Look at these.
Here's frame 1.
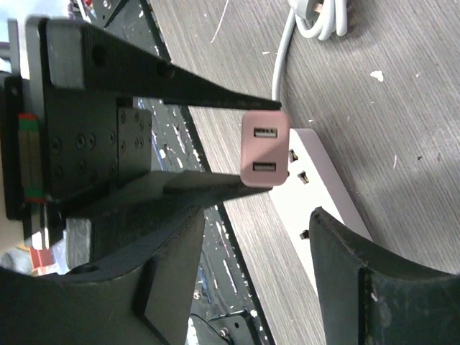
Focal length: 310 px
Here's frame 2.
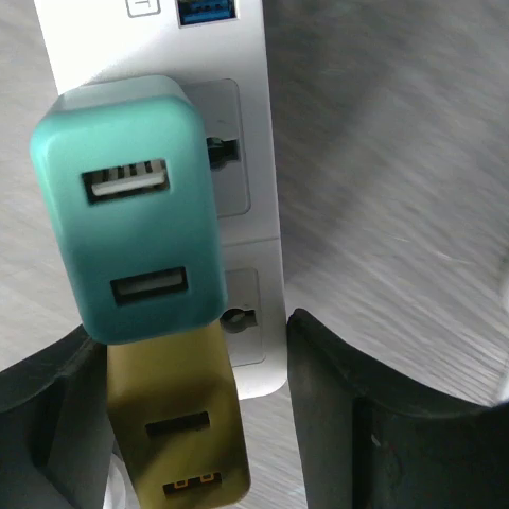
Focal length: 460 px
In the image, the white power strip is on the left.
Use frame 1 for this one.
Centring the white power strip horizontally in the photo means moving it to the left.
